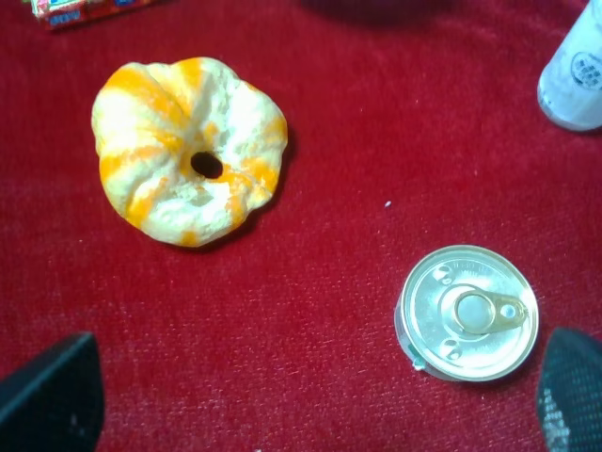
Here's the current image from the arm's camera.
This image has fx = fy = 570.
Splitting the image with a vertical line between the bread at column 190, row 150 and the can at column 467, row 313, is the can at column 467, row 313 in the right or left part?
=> Right
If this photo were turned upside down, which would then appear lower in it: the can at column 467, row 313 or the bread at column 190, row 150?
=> The bread
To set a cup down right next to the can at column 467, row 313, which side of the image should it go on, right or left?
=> Right
